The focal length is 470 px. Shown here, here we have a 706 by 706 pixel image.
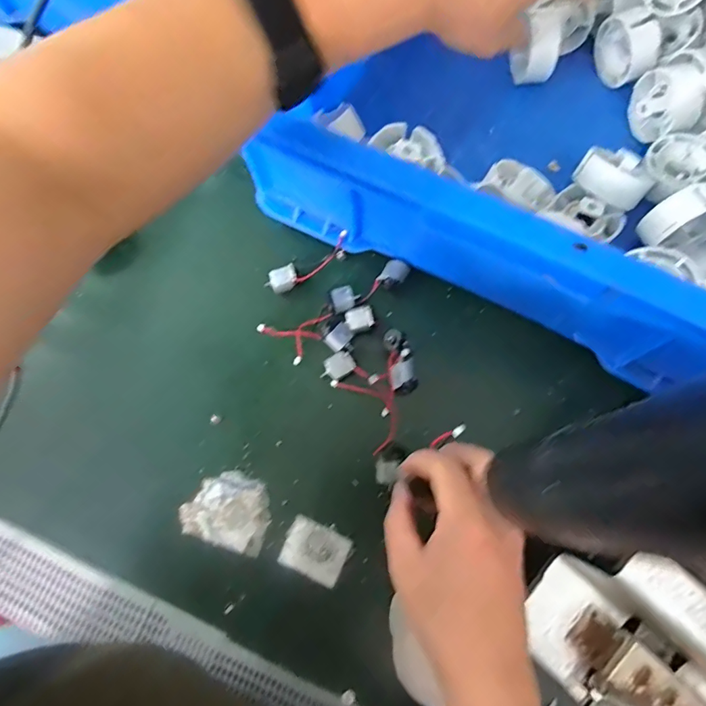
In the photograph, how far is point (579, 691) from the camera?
259 mm

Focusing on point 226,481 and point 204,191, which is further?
point 204,191

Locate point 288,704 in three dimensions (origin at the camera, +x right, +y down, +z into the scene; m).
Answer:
(-0.043, 0.235, 0.317)

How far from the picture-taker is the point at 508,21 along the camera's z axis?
10.28 inches

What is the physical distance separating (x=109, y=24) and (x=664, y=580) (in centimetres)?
33.2

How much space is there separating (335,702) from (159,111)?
365mm

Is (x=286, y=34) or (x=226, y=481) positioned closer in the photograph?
(x=286, y=34)

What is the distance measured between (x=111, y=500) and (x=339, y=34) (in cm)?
35.8

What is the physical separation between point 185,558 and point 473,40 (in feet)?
1.293

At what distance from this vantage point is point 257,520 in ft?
1.189

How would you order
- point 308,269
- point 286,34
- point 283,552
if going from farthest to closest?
point 308,269 → point 283,552 → point 286,34

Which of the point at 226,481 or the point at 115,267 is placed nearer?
the point at 226,481

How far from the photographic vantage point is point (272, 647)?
0.341 meters

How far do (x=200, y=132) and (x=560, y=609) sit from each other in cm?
31.1

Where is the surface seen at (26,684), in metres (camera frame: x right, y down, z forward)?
(-0.137, 0.139, 0.199)

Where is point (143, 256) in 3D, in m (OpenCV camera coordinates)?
(-0.188, -0.086, 0.425)

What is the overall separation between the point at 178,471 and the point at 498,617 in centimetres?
25.9

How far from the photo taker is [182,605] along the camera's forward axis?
0.349 metres

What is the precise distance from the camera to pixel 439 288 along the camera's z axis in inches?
15.51

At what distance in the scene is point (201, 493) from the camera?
36.9 cm

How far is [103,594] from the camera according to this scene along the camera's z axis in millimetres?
345

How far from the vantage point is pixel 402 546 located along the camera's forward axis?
25.4 centimetres

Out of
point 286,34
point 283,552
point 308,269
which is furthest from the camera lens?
point 308,269
